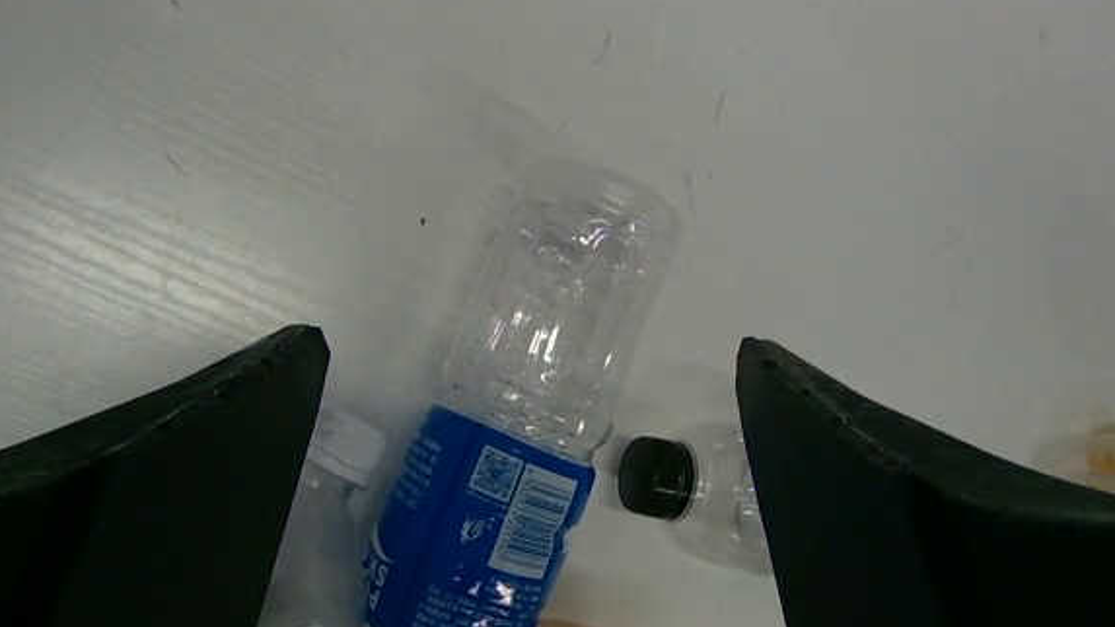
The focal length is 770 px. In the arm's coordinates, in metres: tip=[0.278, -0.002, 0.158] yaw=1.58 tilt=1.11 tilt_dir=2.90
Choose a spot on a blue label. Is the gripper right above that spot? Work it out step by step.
Blue label: pixel (464, 559)
Spot straight below the gripper: (365, 368)
Gap right in the image ≈ 0.019 m
Gap up in the image ≈ -0.057 m
Image right, in the arm's axes = (cos(yaw), sin(yaw)) = (cos(1.58), sin(1.58)) = (-0.009, 1.000)
Image up, in the arm's axes = (-sin(yaw), cos(yaw)) = (-1.000, -0.009)
Move = gap right × image right + gap up × image up = 0.019 × (-0.009, 1.000) + (-0.057) × (-1.000, -0.009) = (0.057, 0.020) m
New position = tip + move = (0.278, -0.002) + (0.057, 0.020) = (0.335, 0.018) m
Length of the move = √(0.057² + 0.020²) = 0.060 m
Lined up (within 0.02 m)? 0.060 ≥ 0.02, so no
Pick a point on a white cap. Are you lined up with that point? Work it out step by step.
White cap: pixel (347, 446)
Spot straight below the gripper: (365, 368)
Gap right in the image ≈ -0.014 m
Gap up in the image ≈ -0.024 m
Image right, in the arm's axes = (cos(yaw), sin(yaw)) = (cos(1.58), sin(1.58)) = (-0.009, 1.000)
Image up, in the arm's axes = (-sin(yaw), cos(yaw)) = (-1.000, -0.009)
Move = gap right × image right + gap up × image up = -0.014 × (-0.009, 1.000) + (-0.024) × (-1.000, -0.009) = (0.024, -0.014) m
New position = tip + move = (0.278, -0.002) + (0.024, -0.014) = (0.302, -0.016) m
Length of the move = √(0.024² + (-0.014)²) = 0.028 m
Lined up (within 0.02 m)? 0.028 ≥ 0.02, so no
